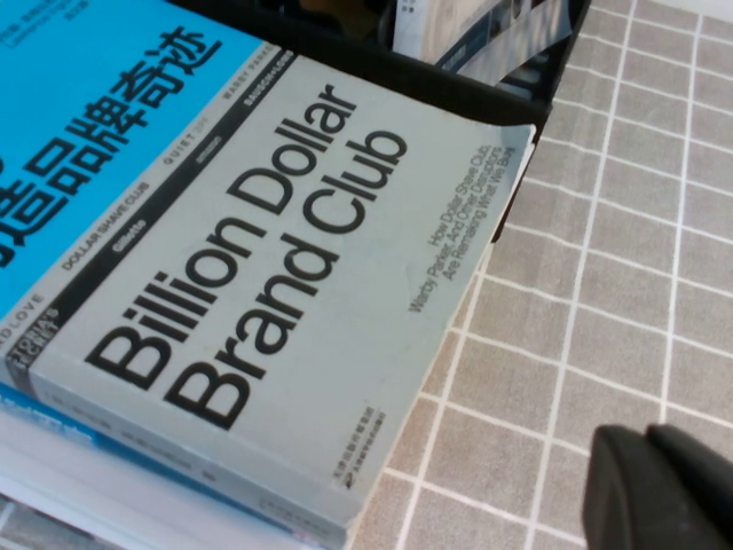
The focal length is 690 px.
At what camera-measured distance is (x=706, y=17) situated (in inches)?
20.96

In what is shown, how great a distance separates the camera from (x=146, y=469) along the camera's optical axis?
0.228 m

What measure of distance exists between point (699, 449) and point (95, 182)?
218 mm

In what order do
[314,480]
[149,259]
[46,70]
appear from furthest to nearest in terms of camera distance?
[46,70] > [149,259] > [314,480]

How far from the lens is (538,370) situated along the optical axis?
33.8 cm

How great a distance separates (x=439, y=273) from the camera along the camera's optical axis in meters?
0.248

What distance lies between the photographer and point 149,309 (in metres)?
0.225

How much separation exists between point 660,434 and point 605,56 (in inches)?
17.42

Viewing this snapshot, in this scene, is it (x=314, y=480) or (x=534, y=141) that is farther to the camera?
(x=534, y=141)

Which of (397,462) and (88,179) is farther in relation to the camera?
(397,462)

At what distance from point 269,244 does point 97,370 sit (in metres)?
0.071

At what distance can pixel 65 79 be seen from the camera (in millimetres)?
282

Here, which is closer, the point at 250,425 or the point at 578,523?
the point at 250,425

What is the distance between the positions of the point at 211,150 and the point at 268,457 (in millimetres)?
126

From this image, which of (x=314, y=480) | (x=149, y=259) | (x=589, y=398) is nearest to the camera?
(x=314, y=480)

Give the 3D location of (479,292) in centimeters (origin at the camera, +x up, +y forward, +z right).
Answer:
(-0.1, 36.1, 6.0)

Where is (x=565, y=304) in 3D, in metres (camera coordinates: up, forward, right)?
(-0.007, 0.363, 0.105)

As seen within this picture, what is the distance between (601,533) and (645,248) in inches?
12.35

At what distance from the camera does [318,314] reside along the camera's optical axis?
0.761 ft

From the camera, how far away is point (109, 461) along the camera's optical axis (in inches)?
9.00

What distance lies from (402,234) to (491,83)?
0.748 ft

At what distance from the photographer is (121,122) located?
27.2cm

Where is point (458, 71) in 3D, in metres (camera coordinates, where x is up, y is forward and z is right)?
(0.125, 0.398, 0.054)
